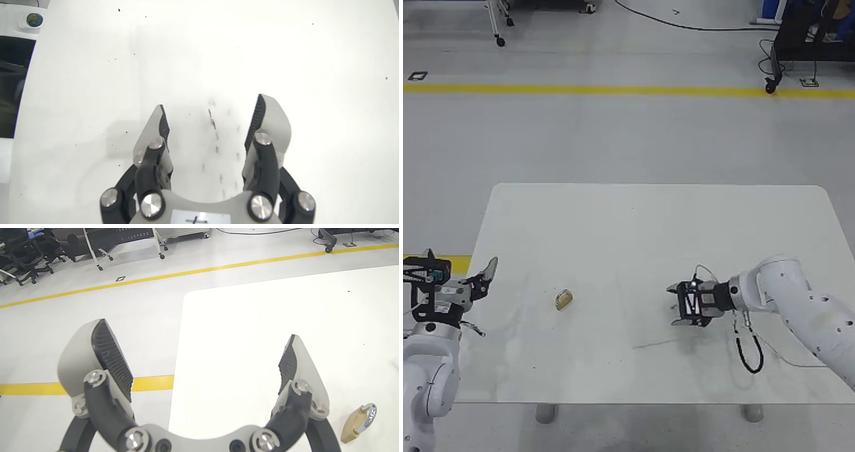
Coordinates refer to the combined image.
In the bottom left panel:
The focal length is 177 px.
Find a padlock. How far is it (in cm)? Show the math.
Pixel: (357, 422)
Opposite edges: (350, 414), (365, 430)
Span in pixels = sqrt((365 - 350)**2 + (430 - 414)**2) = 22 px
Actual span ~ 2.7 cm
Depth = focal length * actual span / span in pixels = 177 * 2.7 / 22 = 21.7 cm
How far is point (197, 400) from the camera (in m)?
0.29
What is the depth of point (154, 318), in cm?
165.1
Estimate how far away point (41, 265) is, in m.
3.50
